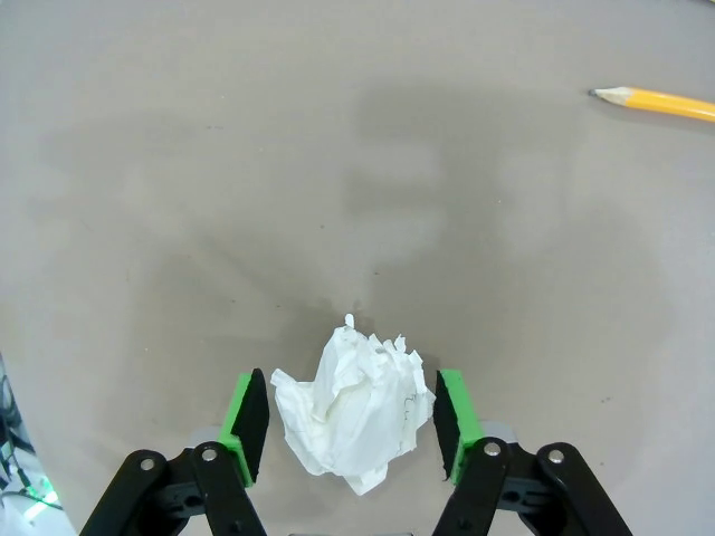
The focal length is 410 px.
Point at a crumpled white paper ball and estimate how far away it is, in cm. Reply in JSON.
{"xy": [354, 419], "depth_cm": 11.6}
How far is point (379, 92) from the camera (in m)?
0.13
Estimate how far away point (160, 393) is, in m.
0.18
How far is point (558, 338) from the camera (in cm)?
14.1
